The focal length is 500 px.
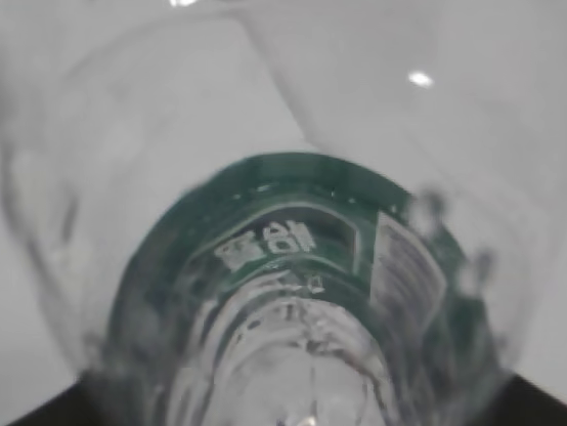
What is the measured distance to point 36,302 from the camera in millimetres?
374

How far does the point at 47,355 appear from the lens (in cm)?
35.4

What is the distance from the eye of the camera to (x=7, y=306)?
1.187ft

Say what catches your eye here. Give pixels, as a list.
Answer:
- clear bottle (275, 252)

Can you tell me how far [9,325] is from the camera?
0.35m

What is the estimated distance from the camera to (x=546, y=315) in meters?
0.45
